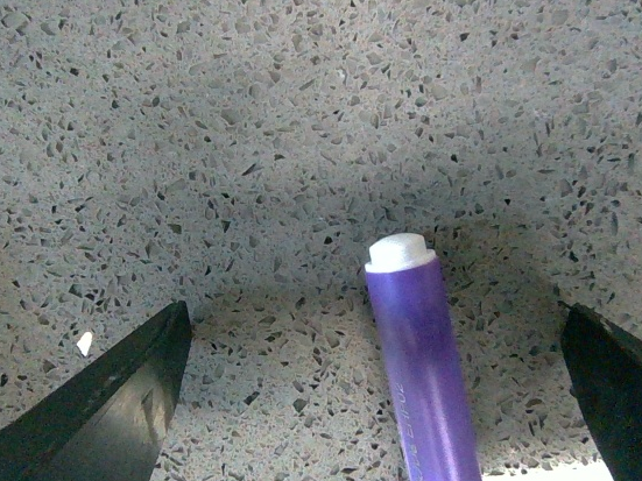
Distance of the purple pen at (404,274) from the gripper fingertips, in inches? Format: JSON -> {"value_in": 0.7}
